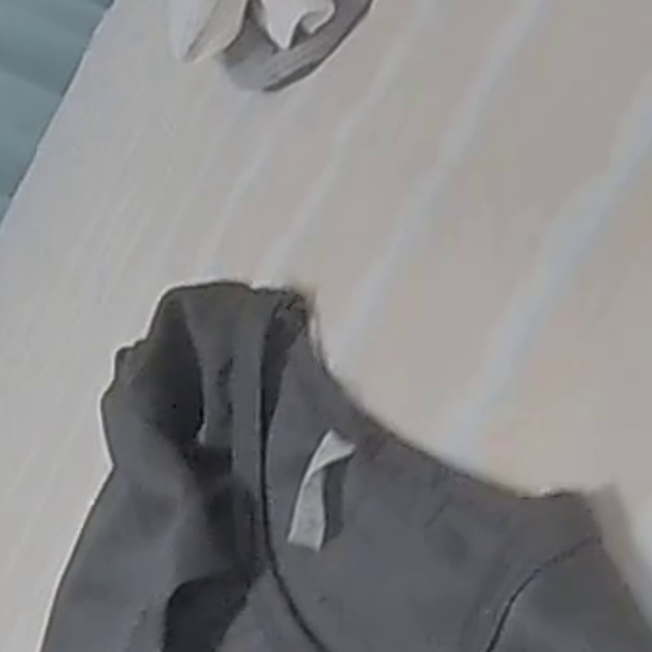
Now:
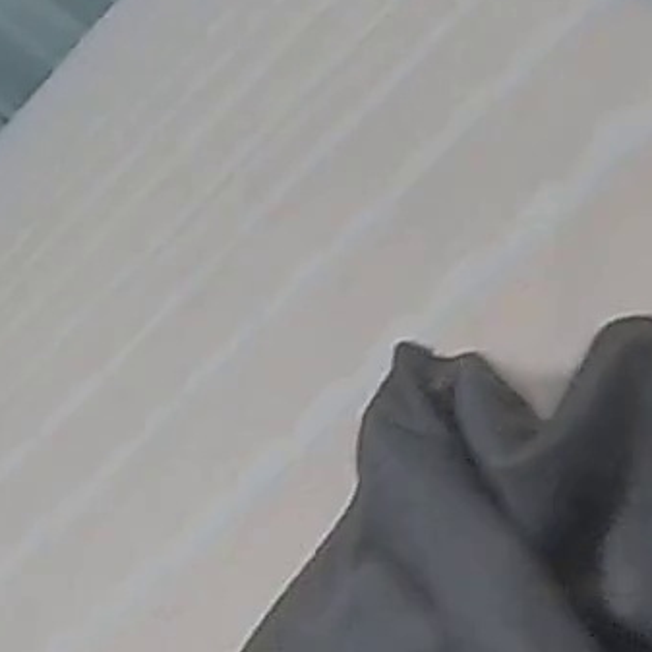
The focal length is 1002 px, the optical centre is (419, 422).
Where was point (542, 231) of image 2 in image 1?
[209, 262]
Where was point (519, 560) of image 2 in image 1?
[145, 428]
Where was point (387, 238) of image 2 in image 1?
[152, 297]
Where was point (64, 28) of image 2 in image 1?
out of view
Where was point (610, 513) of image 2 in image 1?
[184, 391]
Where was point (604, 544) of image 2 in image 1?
[187, 409]
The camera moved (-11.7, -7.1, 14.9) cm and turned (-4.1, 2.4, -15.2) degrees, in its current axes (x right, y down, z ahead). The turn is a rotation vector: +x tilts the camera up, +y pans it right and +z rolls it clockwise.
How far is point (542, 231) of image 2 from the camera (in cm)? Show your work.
Match in image 1: (209, 262)
Lens distortion: small
With the camera's turn undone = (209, 262) rotated by (4.1, -2.4, 15.2) degrees = (222, 130)
Shift in x = 222 - 542 = -320 px
Pixels from centre = 222 - 419 = -197 px
Depth = (focal length * move right - pixels from centre * move ahead) / shift = (1002 * (-11.7) - (-197) * 14.9) / (-320) = (-11723.4 - (-2935.3)) / (-320) = -8788.1 / (-320) = 27.5 cm
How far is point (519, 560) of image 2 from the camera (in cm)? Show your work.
Match in image 1: (145, 428)
Lens distortion: small
With the camera's turn undone = (145, 428) rotated by (4.1, -2.4, 15.2) degrees = (116, 278)
Shift in x = 116 - 519 = -403 px
Pixels from centre = 116 - 419 = -303 px
Depth = (focal length * move right - pixels from centre * move ahead) / shift = (1002 * (-11.7) - (-303) * 14.9) / (-403) = (-11723.4 - (-4514.7)) / (-403) = -7208.7 / (-403) = 17.9 cm
